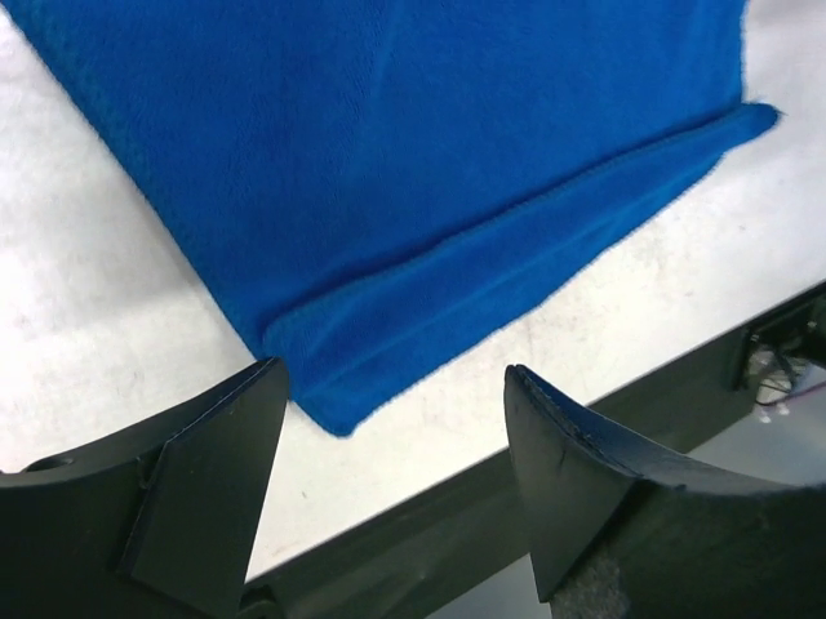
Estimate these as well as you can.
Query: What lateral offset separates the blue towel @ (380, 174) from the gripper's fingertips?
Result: 0.8 cm to the left
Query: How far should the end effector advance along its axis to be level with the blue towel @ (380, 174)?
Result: 8.7 cm
